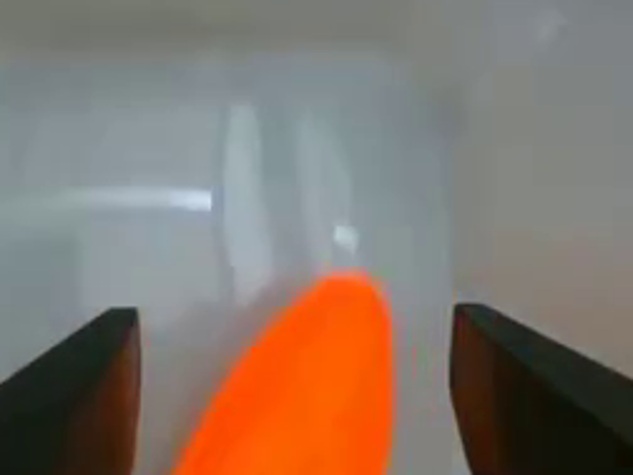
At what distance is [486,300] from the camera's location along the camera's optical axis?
0.201m

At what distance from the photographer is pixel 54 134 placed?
174mm

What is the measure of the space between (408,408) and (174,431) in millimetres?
57

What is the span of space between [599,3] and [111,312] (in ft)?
0.374

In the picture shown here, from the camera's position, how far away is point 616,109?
0.165 meters

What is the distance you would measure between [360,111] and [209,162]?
0.041 metres

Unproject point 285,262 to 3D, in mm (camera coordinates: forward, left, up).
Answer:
(192, 8, -6)

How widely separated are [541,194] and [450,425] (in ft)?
0.198

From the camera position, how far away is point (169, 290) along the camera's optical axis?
181 mm

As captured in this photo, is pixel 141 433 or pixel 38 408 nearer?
pixel 38 408

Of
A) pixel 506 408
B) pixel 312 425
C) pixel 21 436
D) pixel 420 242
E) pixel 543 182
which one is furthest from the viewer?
pixel 420 242

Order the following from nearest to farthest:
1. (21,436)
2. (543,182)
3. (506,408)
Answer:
(21,436)
(506,408)
(543,182)

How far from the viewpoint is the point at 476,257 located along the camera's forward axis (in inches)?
8.05

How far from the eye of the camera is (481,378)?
0.317 ft

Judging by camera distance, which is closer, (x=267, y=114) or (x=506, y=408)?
(x=506, y=408)

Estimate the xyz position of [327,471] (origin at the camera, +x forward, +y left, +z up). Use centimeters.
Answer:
(16.0, -0.1, -4.5)

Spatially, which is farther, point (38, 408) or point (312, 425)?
point (312, 425)

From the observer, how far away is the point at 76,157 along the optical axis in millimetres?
176

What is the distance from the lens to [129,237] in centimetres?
17.9

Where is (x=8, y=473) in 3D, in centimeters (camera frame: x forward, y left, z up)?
(6.0, 2.3, -1.8)

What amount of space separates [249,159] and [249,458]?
70mm

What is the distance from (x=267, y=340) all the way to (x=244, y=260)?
0.96 inches

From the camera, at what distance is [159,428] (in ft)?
0.582
